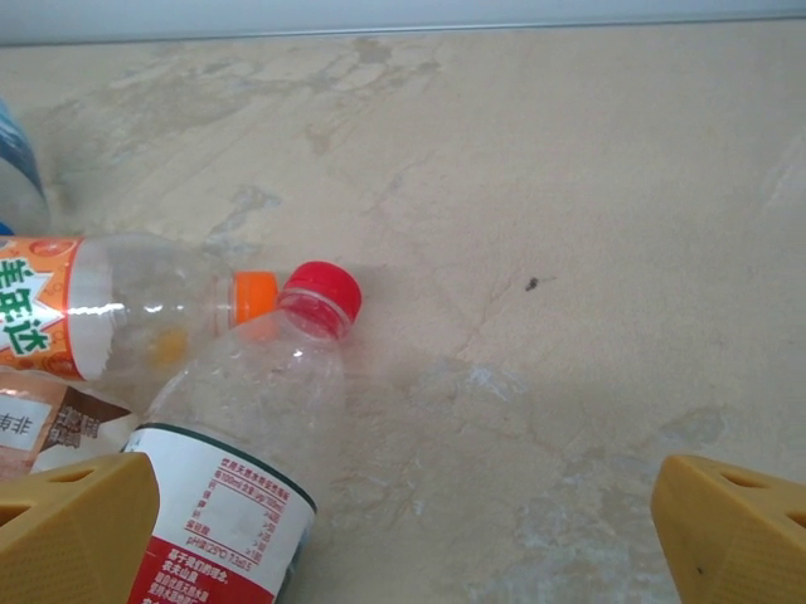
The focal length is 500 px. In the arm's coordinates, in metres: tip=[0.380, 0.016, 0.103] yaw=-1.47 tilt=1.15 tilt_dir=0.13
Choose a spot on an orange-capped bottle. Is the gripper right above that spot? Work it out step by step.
Orange-capped bottle: at (139, 302)
Where the gripper would land: (422, 572)
Error right in the picture ≈ -0.112 m
Error up in the picture ≈ 0.091 m
Picture right, in the arm's axes = (cos(yaw), sin(yaw)) = (cos(-1.47), sin(-1.47)) = (0.101, -0.995)
Picture up, in the arm's axes = (-sin(yaw), cos(yaw)) = (0.995, 0.101)
Move = error right × picture right + error up × picture up = -0.112 × (0.101, -0.995) + 0.091 × (0.995, 0.101) = (0.079, 0.121) m
New position = tip + move = (0.380, 0.016) + (0.079, 0.121) = (0.459, 0.137) m
Distance to move = √(0.079² + 0.121²) = 0.145 m
Lined up (within 0.02 m)? 0.145 ≥ 0.02, so no
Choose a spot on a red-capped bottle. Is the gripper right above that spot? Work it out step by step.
Red-capped bottle: at (247, 442)
Where the gripper would land: (422, 572)
Error right in the picture ≈ -0.046 m
Error up in the picture ≈ 0.022 m
Picture right, in the arm's axes = (cos(yaw), sin(yaw)) = (cos(-1.47), sin(-1.47)) = (0.101, -0.995)
Picture up, in the arm's axes = (-sin(yaw), cos(yaw)) = (0.995, 0.101)
Move = error right × picture right + error up × picture up = -0.046 × (0.101, -0.995) + 0.022 × (0.995, 0.101) = (0.017, 0.048) m
New position = tip + move = (0.380, 0.016) + (0.017, 0.048) = (0.397, 0.064) m
Distance to move = √(0.017² + 0.048²) = 0.051 m
Lined up (within 0.02 m)? 0.051 ≥ 0.02, so no
